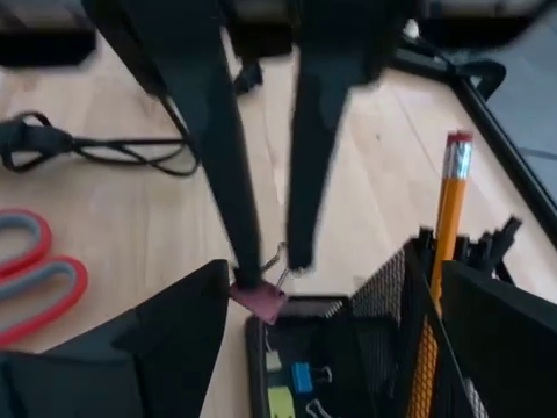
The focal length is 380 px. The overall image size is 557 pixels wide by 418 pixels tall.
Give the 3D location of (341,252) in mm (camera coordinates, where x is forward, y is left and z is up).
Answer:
(281, -48, -33)

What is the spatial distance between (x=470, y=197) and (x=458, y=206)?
0.270 meters

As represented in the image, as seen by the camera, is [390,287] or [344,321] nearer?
[390,287]

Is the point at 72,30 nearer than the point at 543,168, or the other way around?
the point at 72,30

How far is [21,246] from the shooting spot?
20.7cm

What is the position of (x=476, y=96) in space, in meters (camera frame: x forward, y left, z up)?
(0.493, -0.266, 0.151)

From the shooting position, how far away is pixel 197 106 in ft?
0.294

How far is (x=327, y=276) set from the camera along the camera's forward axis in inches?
10.38

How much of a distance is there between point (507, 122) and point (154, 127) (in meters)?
2.848

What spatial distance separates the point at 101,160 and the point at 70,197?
0.113 feet

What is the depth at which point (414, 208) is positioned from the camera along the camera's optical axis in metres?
0.340

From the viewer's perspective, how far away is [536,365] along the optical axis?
66 mm

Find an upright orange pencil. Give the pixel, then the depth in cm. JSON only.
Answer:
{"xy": [449, 223], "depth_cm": 14.4}

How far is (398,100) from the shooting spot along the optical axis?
44.9 cm

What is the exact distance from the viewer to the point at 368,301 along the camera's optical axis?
19.1 cm

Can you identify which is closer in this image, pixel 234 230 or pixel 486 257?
pixel 234 230

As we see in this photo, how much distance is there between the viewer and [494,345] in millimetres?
77

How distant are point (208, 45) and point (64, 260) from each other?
0.159 meters
